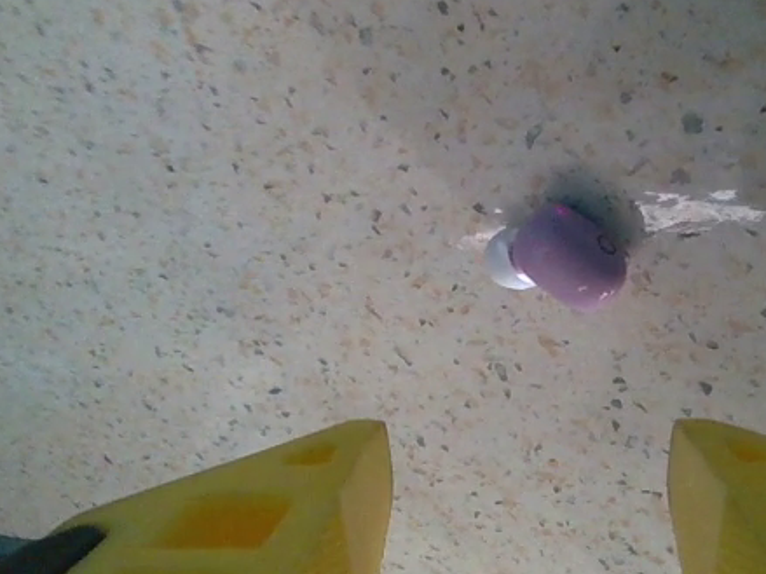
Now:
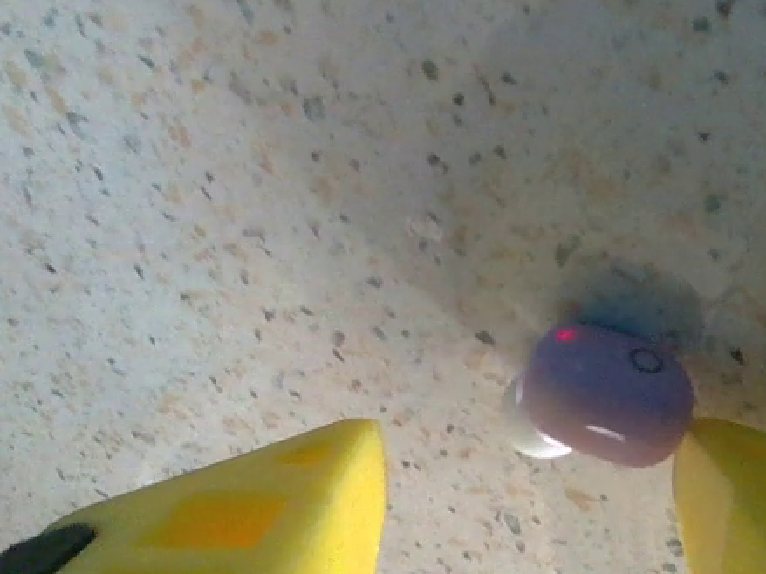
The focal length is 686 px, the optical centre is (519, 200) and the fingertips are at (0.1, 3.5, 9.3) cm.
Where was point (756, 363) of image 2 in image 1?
[663, 219]
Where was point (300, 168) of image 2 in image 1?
[355, 80]
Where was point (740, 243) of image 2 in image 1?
[645, 125]
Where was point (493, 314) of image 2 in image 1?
[485, 188]
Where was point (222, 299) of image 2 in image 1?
[294, 187]
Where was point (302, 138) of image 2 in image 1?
[357, 58]
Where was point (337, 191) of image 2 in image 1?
[379, 96]
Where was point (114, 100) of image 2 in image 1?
[230, 34]
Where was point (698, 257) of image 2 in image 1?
[619, 137]
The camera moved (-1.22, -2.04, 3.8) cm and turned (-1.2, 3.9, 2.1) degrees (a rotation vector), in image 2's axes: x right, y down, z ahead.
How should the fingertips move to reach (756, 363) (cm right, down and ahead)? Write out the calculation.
Match in image 1: (663, 219)
Lens distortion: small
With the camera's turn undone = (663, 219) rotated by (1.2, -3.9, -2.1) degrees = (615, 200)
Disparity in y = 200 - 363 = -163 px
Pixels from centre = 200 - 200 = 0 px
Depth = (focal length * move down - pixels from centre * move ahead) / disparity = (686 * (-2.04) - 0 * 3.8) / (-163) = (-1399.44 - 0) / (-163) = -1399.44 / (-163) = 8.6 cm
Right of the camera = (x - centre x) * depth / focal length = (756 - 519) * 8.6 / 686 = 3.0 cm
Down from the camera = (y - centre y) * depth / focal length = (363 - 200) * 8.6 / 686 = 2.0 cm
From the fingertips = (right, down, depth) - fingertips = (3.0, 2.0, 8.6) - (0.1, 3.5, 9.3) = (2.9, -1.5, -0.7) cm
Between the fingers? maybe
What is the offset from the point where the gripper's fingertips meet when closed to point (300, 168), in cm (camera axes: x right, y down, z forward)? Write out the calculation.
Match in image 1: (355, 80)
Lens distortion: small
With the camera's turn undone = (355, 80) rotated by (1.2, -3.9, -2.1) degrees = (299, 70)
Disparity in y = 70 - 168 = -98 px
Pixels from centre = 70 - 200 = -130 px
Depth = (focal length * move down - pixels from centre * move ahead) / disparity = (686 * (-2.04) - (-130) * 3.8) / (-98) = (-1399.44 - (-494)) / (-98) = -905.44 / (-98) = 9.2 cm
Right of the camera = (x - centre x) * depth / focal length = (300 - 519) * 9.2 / 686 = -2.9 cm
Down from the camera = (y - centre y) * depth / focal length = (168 - 200) * 9.2 / 686 = -0.4 cm
From the fingertips = (right, down, depth) - fingertips = (-2.9, -0.4, 9.2) - (0.1, 3.5, 9.3) = (-3.0, -3.9, -0.1) cm
Between the fingers? no
